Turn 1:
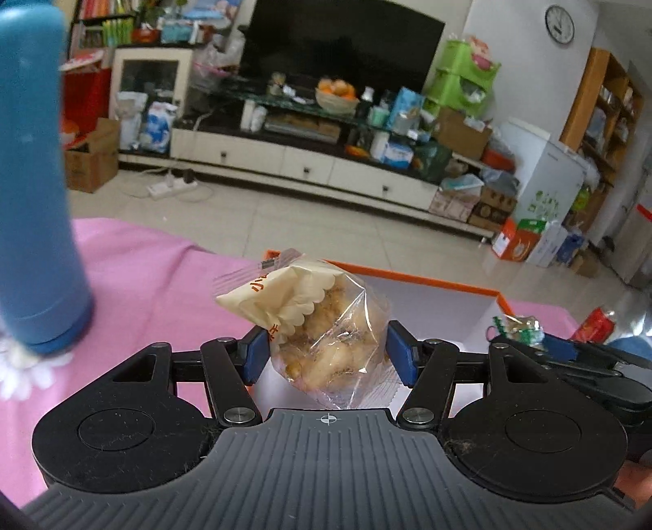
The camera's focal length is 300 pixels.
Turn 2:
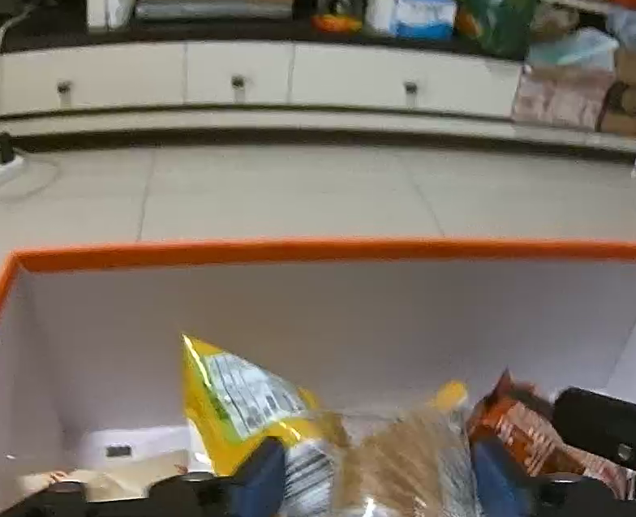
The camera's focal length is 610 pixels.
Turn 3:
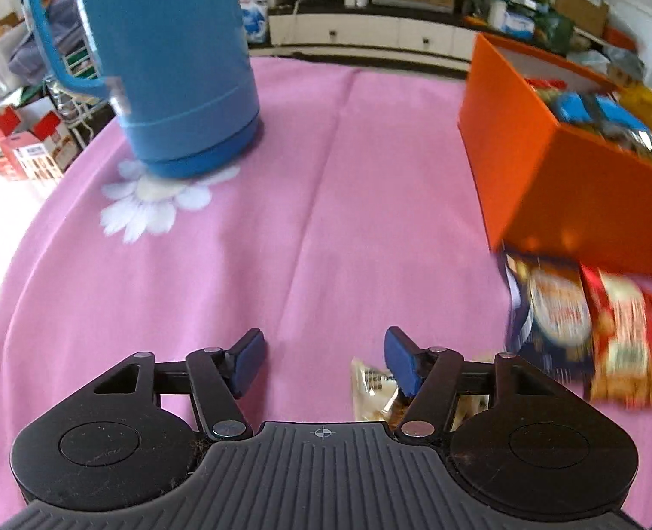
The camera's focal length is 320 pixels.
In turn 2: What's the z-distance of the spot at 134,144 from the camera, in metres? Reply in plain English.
The camera sees the spot at 134,144 at a depth of 1.40 meters.

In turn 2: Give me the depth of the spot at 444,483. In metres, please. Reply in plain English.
The estimated depth of the spot at 444,483 from the camera is 0.13 meters.

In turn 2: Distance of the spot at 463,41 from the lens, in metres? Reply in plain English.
The spot at 463,41 sits 1.36 meters from the camera.

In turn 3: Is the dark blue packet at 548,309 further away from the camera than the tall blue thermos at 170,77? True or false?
false

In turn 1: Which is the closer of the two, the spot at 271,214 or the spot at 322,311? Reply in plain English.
Out of the spot at 271,214 and the spot at 322,311, closest to the camera is the spot at 322,311.

